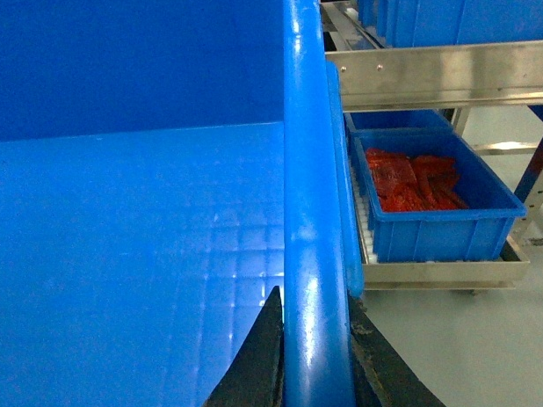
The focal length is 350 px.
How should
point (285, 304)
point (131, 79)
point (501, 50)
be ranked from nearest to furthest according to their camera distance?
point (285, 304) → point (131, 79) → point (501, 50)

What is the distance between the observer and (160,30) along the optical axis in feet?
0.797

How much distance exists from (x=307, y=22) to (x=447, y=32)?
1.630 ft

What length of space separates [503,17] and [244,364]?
627 mm

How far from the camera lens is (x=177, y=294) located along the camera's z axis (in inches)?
9.90

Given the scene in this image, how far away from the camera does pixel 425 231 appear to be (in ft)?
2.801

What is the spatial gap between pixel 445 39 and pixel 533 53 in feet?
0.432

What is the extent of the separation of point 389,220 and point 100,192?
2.227 feet

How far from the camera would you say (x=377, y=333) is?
7.9 centimetres

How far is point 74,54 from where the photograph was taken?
263 mm

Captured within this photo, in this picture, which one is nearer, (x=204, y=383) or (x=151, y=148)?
(x=204, y=383)

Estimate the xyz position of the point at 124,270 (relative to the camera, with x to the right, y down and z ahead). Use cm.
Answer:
(-11.2, 5.1, 26.7)

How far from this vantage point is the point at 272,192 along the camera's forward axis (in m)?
0.290

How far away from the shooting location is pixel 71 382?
9.03 inches

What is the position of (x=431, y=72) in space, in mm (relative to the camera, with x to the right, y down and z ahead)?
(259, -213, 573)

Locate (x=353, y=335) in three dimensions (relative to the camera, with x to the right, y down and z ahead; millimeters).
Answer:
(19, 31, 83)

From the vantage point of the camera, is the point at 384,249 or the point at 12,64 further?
the point at 384,249

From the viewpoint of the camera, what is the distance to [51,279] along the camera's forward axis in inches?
10.68

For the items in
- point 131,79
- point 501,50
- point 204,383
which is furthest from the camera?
point 501,50

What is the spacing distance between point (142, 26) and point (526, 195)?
100.5 centimetres

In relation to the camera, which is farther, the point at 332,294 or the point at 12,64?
the point at 12,64

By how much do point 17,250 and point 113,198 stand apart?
86 mm

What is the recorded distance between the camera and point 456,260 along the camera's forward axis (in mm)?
912
